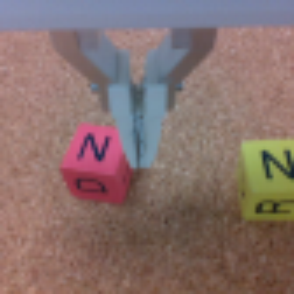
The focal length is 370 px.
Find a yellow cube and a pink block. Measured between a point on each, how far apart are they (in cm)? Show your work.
Yellow cube: pixel (267, 180), depth ≈ 20.0 cm
Pink block: pixel (96, 162), depth ≈ 21.4 cm
Offset across the image ≈ 9.5 cm
Depth offset = 21.4 - 20.0 = 1.4 cm
Straight-line distance = √(offset across the image² + depth offset²) = √(9.5² + 1.4²) = 9.6 cm
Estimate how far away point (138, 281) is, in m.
0.207
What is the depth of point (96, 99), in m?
0.298
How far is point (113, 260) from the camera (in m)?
0.215
